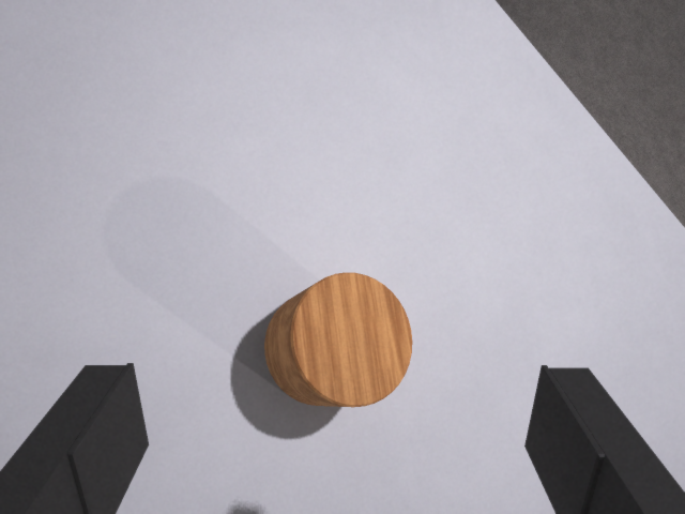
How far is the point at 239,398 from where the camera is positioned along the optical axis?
18.6cm

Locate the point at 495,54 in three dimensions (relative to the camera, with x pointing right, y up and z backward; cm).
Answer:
(9.3, 12.4, -29.6)

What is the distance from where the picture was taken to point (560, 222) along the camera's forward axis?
28.0 centimetres

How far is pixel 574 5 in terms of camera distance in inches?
69.01

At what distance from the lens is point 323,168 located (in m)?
0.227

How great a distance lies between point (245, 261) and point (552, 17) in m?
1.865

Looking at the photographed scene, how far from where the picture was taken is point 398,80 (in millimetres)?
259

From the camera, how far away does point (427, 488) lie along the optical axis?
0.206 meters

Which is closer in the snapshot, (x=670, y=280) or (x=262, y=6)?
(x=262, y=6)

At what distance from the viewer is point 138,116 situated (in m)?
0.199

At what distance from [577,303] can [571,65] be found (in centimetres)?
167.0

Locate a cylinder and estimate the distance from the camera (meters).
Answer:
(339, 343), 0.168 meters

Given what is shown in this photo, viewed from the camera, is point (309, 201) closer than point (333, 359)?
No

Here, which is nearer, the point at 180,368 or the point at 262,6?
the point at 180,368

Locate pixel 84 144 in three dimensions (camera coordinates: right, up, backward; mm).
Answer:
(-100, 44, -187)

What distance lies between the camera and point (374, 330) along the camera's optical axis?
0.175 metres

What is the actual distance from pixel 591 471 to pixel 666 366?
0.252 m

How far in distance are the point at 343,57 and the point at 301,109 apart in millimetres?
42
